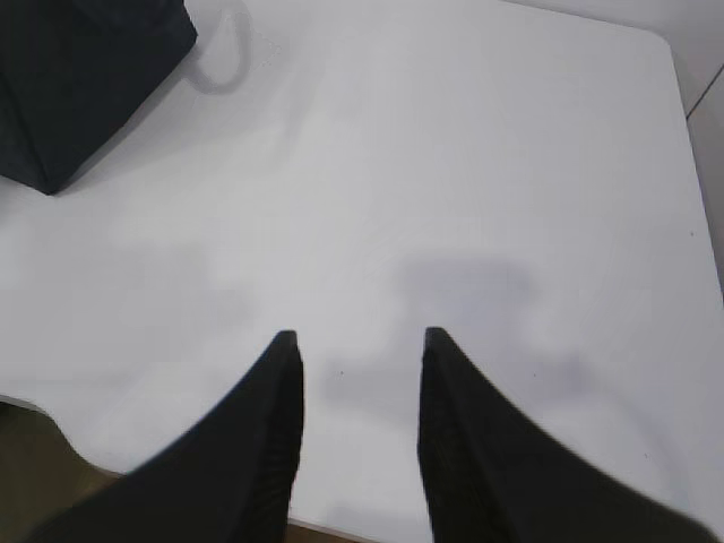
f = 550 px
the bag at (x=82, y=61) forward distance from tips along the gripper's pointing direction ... 33 centimeters
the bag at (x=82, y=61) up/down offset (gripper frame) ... 3 centimeters up
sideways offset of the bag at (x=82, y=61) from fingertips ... 19 centimeters left
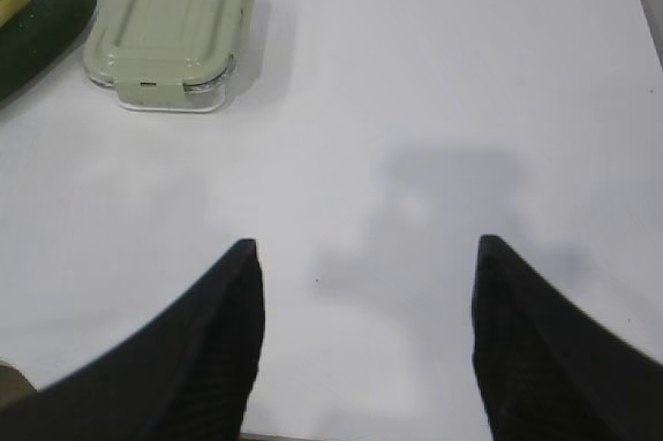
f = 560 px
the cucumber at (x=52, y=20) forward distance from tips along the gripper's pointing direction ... 35 centimeters
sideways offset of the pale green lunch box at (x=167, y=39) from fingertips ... 13 centimeters left
